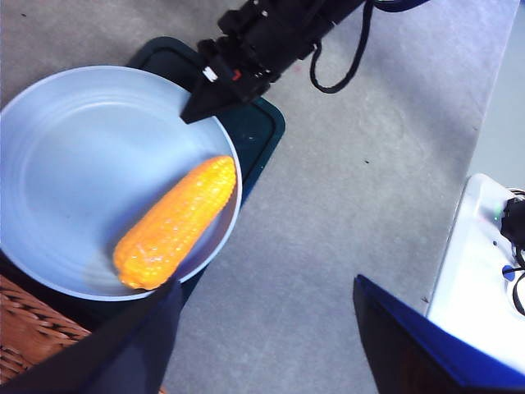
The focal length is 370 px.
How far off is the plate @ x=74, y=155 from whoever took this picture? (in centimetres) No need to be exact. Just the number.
33

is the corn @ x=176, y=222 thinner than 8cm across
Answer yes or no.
Yes

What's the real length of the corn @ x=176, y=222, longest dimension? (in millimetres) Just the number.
131

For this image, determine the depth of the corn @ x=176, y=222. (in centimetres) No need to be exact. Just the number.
30

